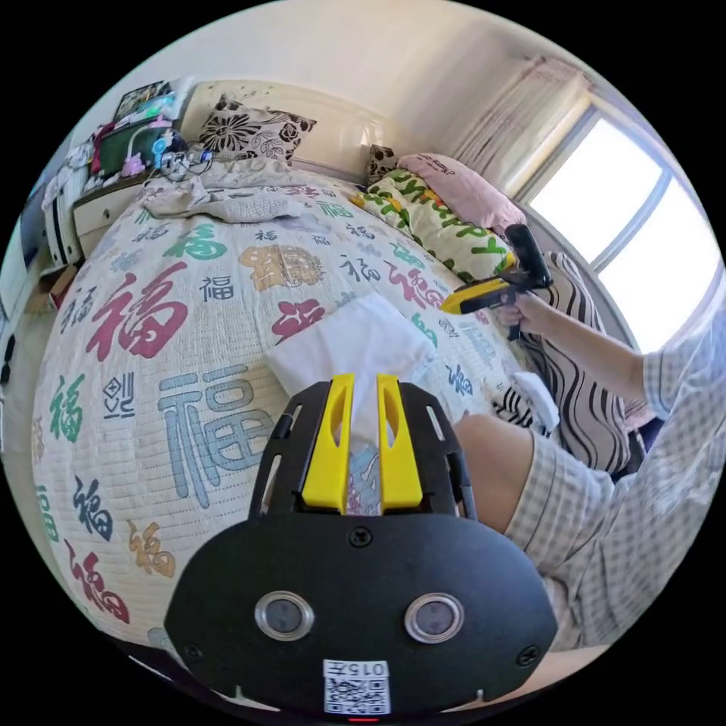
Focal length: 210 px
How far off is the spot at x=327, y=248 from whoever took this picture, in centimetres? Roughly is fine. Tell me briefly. In camera coordinates, the spot at x=327, y=248 has a depth of 55 centimetres.
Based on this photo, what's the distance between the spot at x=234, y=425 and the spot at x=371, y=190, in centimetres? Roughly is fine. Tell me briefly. The spot at x=234, y=425 and the spot at x=371, y=190 sit about 138 centimetres from each other.
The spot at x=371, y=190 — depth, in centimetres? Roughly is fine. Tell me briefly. Relative to the camera, the spot at x=371, y=190 sits at a depth of 100 centimetres.
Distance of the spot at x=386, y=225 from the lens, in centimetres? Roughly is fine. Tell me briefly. In this image, the depth of the spot at x=386, y=225 is roughly 90 centimetres.
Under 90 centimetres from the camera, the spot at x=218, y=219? yep
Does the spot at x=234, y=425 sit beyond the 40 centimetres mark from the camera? nope
